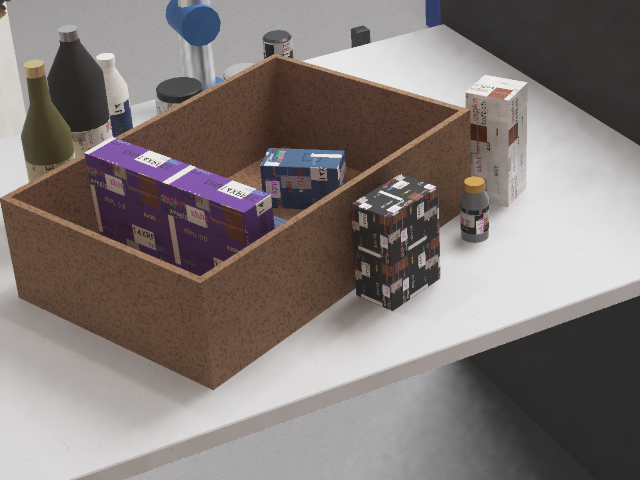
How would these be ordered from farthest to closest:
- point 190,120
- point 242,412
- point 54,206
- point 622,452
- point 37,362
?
1. point 622,452
2. point 190,120
3. point 54,206
4. point 37,362
5. point 242,412

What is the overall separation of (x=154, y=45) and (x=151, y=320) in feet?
10.215

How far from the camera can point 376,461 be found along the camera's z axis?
10.036 feet

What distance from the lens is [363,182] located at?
6.941 feet

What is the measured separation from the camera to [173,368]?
6.642ft

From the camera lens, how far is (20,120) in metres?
3.602

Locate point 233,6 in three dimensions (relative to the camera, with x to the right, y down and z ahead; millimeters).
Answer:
(-307, -828, 5269)

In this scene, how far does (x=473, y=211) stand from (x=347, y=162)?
1.068 feet

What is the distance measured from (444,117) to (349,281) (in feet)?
1.073

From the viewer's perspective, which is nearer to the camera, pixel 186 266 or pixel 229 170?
pixel 186 266

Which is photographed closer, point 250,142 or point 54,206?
point 54,206

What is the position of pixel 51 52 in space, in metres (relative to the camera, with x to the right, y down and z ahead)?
(-0.906, -0.633, 5.010)

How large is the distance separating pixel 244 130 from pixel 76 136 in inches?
11.81

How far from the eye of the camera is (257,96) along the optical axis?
249.0 cm

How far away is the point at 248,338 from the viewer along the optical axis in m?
2.011

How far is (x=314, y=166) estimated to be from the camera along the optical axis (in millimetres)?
2345

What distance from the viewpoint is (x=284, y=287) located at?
2.041m
